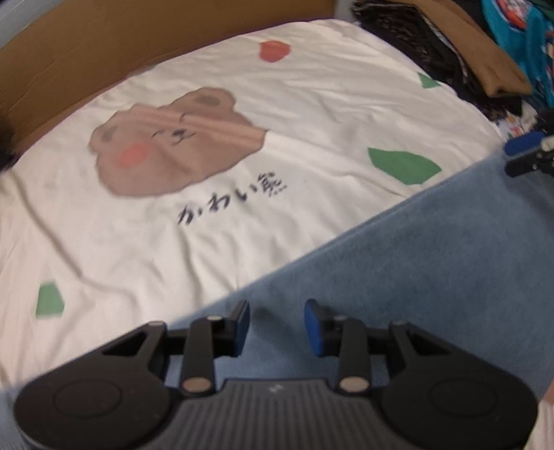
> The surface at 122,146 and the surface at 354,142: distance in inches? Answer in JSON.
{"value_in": 10.5}
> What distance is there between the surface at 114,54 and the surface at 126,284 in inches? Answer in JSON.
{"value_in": 14.3}
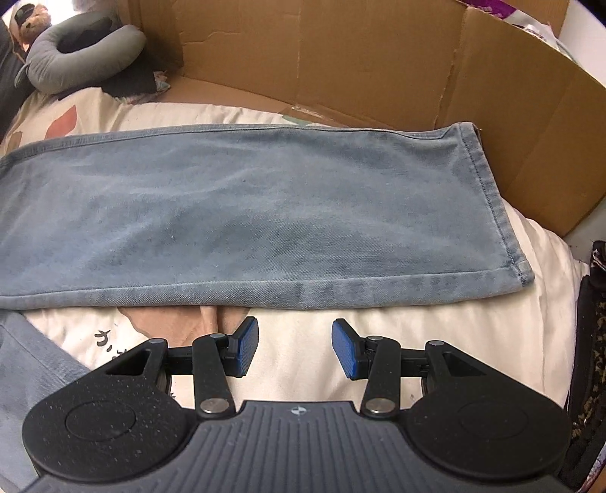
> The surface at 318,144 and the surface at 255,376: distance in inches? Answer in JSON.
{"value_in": 9.5}
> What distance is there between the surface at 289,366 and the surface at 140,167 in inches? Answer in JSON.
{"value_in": 10.6}
